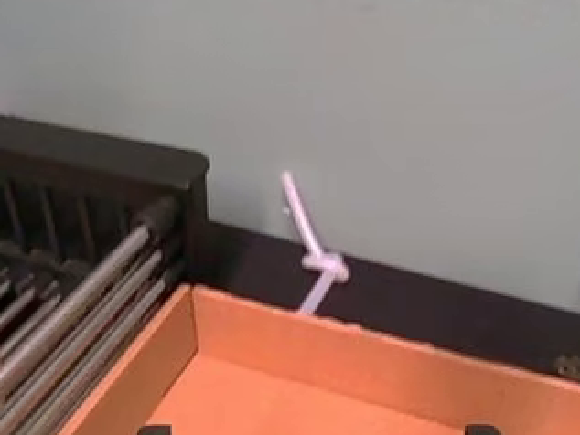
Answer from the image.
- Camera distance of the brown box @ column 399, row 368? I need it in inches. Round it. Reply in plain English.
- The brown box @ column 399, row 368 is at a depth of 12 in.
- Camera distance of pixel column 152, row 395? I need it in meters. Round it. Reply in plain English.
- Measured from the camera, pixel column 152, row 395 is 0.31 m away.
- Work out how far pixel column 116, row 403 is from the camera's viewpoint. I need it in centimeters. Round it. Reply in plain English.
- In this image, the depth of pixel column 116, row 403 is roughly 28 cm.
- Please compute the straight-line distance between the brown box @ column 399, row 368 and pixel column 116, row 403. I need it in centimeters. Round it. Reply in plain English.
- From the brown box @ column 399, row 368 to pixel column 116, row 403 it is 12 cm.
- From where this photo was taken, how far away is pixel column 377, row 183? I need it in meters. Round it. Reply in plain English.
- Relative to the camera, pixel column 377, row 183 sits at a depth of 0.39 m.
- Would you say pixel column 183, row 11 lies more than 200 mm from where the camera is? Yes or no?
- Yes
